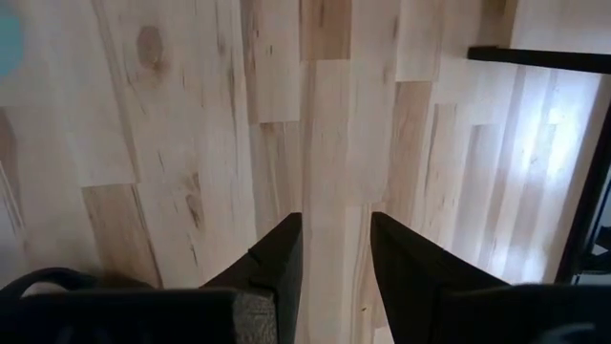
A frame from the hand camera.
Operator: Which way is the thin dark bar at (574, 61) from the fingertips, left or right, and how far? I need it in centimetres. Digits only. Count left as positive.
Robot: -16
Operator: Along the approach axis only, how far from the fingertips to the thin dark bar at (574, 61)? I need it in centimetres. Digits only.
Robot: 11
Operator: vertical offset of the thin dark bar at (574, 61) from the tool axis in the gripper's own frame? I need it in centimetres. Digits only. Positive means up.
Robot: 5
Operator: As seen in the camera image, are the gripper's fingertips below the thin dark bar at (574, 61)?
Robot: yes
